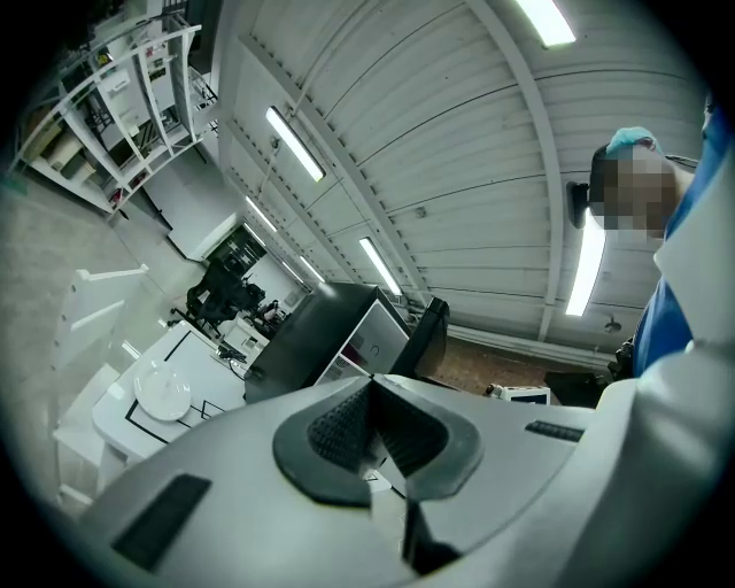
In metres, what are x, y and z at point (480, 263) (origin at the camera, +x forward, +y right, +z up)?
(2.073, 1.421, 0.395)

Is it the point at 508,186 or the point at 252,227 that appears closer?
the point at 508,186

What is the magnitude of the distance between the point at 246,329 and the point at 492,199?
12.670 ft

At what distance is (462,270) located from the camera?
7.745 ft

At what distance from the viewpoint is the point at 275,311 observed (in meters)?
4.184

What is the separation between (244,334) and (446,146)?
3762 mm

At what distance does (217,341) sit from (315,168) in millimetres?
2990

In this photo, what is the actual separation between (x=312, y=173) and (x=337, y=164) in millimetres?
338

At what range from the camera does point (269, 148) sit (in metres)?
2.372

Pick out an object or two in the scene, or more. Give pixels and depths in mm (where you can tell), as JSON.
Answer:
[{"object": "fridge", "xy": [309, 339], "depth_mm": 420}, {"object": "plate", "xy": [161, 392]}]

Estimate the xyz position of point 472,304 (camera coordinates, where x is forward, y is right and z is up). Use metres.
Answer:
(2.751, 1.709, -0.197)

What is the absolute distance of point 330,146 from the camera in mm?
1747

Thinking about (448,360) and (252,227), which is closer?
(448,360)

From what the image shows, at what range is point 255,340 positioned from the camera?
104.82 inches

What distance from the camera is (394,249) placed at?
8.574 ft

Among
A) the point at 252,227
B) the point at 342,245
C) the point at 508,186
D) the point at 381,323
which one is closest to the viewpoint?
the point at 381,323

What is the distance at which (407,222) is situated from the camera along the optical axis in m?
2.301

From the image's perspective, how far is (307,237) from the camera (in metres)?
4.100
